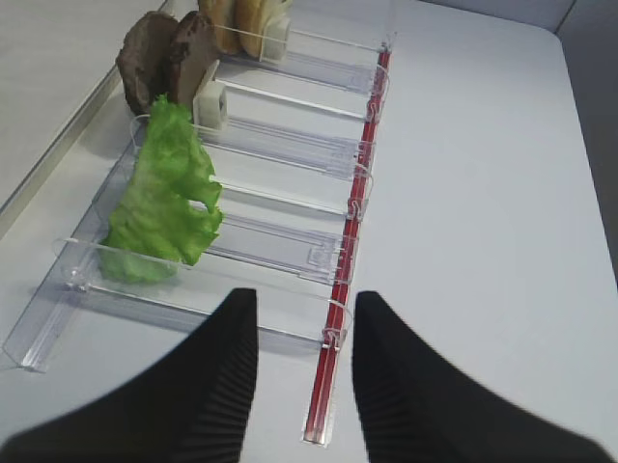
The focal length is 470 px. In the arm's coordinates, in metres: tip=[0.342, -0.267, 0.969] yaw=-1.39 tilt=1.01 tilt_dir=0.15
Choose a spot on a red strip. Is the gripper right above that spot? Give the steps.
Red strip: at (326, 364)
Going straight down, the gripper lands at: (291, 447)
Offset right in the picture ~ 0.021 m
Offset up in the picture ~ 0.047 m
Picture right, in the arm's axes = (cos(yaw), sin(yaw)) = (cos(-1.39), sin(-1.39)) = (0.180, -0.984)
Picture up, in the arm's axes = (-sin(yaw), cos(yaw)) = (0.984, 0.180)
Move = offset right * picture right + offset up * picture up = 0.021 * (0.180, -0.984) + 0.047 * (0.984, 0.180) = (0.050, -0.012) m
New position = tip + move = (0.342, -0.267) + (0.050, -0.012) = (0.392, -0.279) m
Length of the move = sqrt(0.050**2 + (-0.012)**2) = 0.051 m
Lined up (within 0.02 m)? 0.051 >= 0.02, so no
